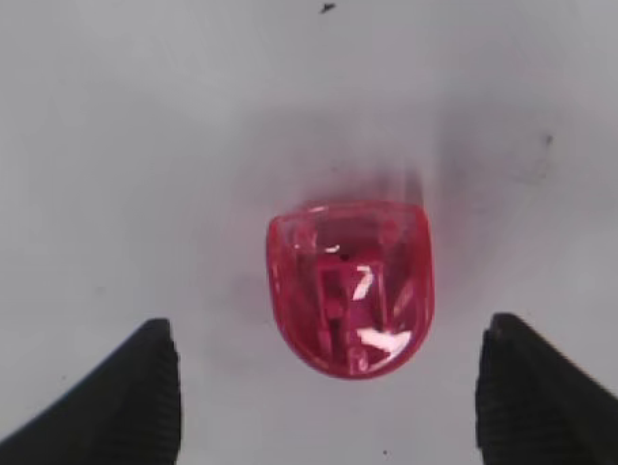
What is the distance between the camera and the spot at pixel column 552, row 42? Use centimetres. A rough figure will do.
I'd say 14 cm.

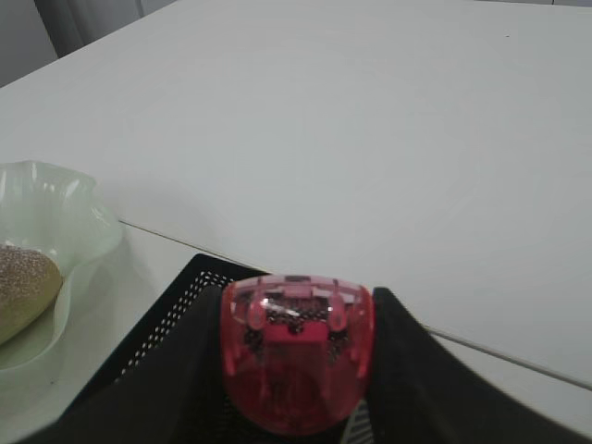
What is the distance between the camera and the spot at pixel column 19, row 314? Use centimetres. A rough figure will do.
I'd say 26 cm.

